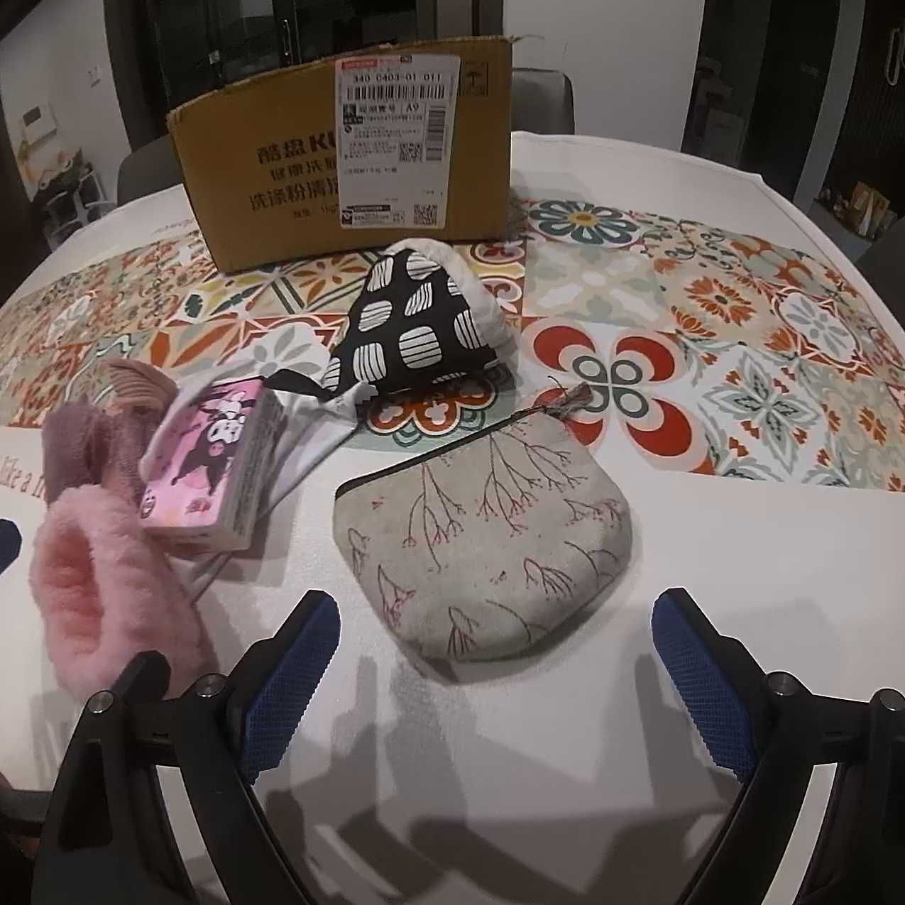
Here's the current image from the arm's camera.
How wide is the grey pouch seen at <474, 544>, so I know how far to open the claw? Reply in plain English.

91 millimeters

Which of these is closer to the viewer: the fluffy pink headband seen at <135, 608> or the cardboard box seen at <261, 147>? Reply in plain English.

The fluffy pink headband, I think.

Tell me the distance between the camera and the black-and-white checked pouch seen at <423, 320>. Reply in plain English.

166 millimeters.

